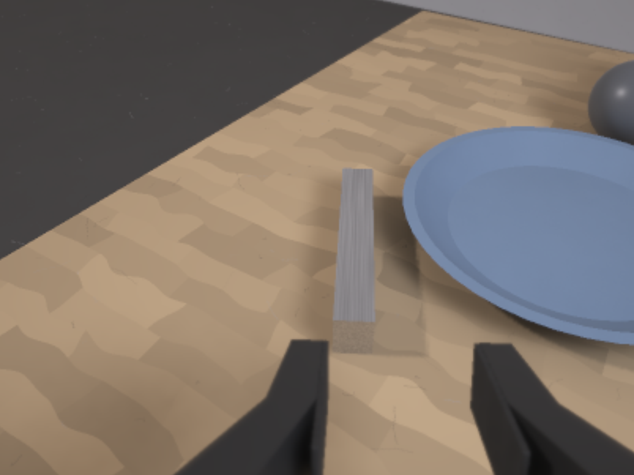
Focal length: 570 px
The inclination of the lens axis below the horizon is 40 deg.
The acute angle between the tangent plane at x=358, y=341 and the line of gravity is 0 deg.
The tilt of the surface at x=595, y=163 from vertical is 57 deg.
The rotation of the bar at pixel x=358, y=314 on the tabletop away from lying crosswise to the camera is 86 deg.
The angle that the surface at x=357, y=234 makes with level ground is 0 deg.
